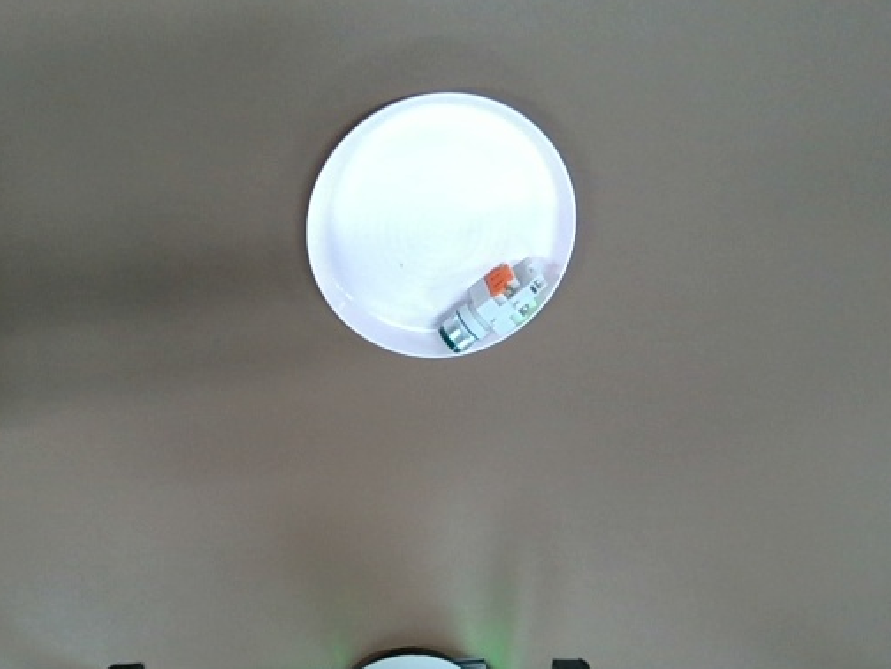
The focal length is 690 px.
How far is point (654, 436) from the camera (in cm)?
59.5
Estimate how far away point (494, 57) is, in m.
0.424
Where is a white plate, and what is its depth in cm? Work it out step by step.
Position in the image: (444, 188)
Opposite edges: (327, 298), (544, 138)
Apparent span = √((544 - 327)² + (298 - 138)²) = 270 px
Real span ≈ 18.2 cm
Depth = focal length × real span / apparent span = 690 × 18.2 / 270 = 46.5 cm
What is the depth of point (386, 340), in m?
0.517
